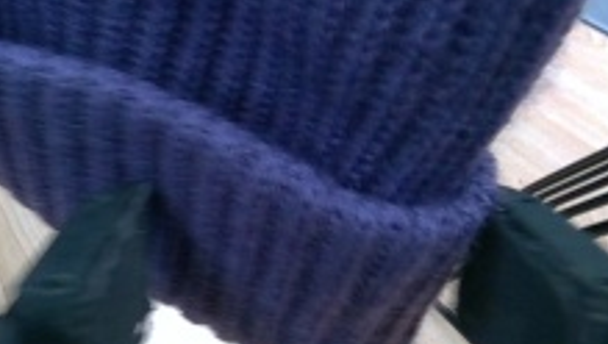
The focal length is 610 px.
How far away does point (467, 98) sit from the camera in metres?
0.083

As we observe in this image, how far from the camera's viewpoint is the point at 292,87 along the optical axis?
0.091 metres

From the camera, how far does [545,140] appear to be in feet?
1.357

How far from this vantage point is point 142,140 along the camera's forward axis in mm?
92

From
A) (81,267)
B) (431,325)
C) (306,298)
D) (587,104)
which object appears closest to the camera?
(81,267)

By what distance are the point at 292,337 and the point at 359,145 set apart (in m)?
0.036

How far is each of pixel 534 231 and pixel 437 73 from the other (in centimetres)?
2.6

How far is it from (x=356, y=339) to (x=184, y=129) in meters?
0.043

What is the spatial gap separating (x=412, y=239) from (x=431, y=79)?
0.072 feet

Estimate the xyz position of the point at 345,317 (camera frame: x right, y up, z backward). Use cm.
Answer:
(0.6, -2.3, -9.4)

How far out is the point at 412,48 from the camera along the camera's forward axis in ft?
0.264

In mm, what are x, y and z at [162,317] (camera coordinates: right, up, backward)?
(-73, -75, -303)

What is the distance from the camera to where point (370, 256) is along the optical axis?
0.087 metres

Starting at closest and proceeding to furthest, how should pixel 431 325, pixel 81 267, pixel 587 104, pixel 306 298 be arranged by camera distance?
pixel 81 267, pixel 306 298, pixel 431 325, pixel 587 104

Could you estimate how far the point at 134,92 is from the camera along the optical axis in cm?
9.0

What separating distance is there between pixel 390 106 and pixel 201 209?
0.109 ft

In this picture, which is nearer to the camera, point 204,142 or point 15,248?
point 204,142

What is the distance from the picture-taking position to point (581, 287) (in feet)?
0.239

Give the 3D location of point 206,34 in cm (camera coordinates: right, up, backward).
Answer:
(-1.5, 2.1, -9.4)

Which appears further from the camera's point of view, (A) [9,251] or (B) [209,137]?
(A) [9,251]

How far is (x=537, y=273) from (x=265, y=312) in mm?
45

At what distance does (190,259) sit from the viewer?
0.350 ft

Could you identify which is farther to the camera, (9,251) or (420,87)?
(9,251)
